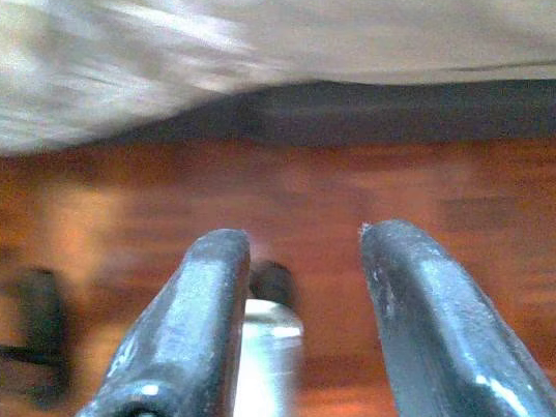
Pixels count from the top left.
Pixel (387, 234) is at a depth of 0.089 metres.
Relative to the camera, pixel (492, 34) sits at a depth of 0.321 metres.
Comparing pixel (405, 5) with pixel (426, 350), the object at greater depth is pixel (405, 5).
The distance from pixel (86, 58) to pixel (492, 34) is 0.317 metres.
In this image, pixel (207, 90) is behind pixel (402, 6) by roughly 0.087 metres.
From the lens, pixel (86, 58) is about 0.317 metres away.
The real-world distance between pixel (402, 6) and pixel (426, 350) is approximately 0.289 metres.
